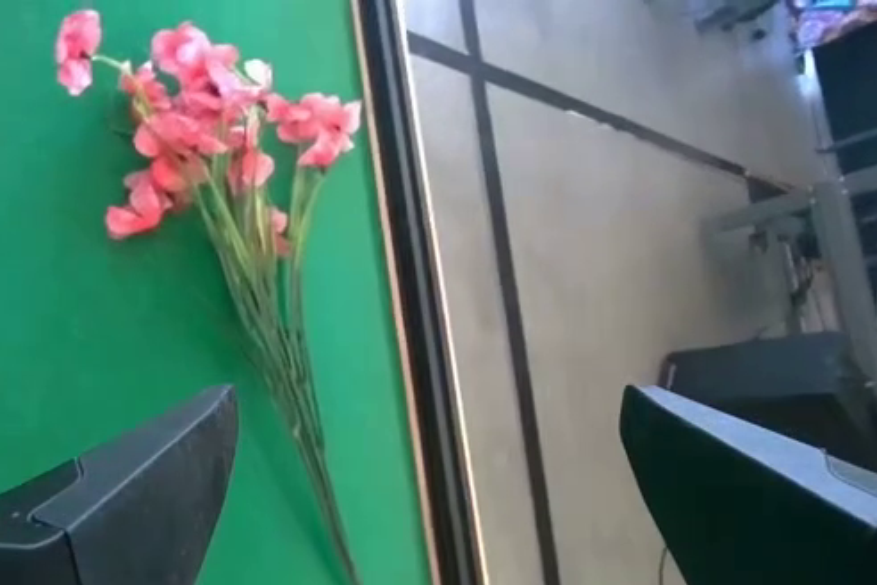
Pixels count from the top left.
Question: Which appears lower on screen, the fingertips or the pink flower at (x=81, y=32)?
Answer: the fingertips

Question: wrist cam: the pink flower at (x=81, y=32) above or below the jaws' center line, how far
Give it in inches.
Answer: 3.2 up

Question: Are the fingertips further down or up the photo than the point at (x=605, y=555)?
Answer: up

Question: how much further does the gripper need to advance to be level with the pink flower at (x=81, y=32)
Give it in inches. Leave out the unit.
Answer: 6.7

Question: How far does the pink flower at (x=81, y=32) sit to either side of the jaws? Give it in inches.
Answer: 5.5 to the left

